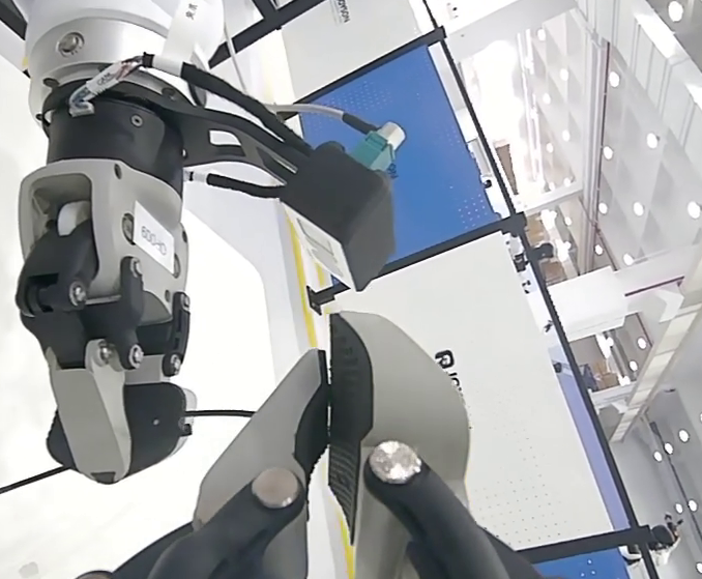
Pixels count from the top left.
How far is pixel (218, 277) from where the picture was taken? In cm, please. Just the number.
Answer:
62.2
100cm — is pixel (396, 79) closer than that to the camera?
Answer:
no
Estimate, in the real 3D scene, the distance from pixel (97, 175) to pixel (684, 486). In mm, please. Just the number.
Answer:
7694
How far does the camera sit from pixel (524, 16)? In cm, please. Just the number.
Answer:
488.8
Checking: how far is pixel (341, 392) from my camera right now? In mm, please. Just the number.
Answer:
107
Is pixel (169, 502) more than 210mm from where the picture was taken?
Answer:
yes
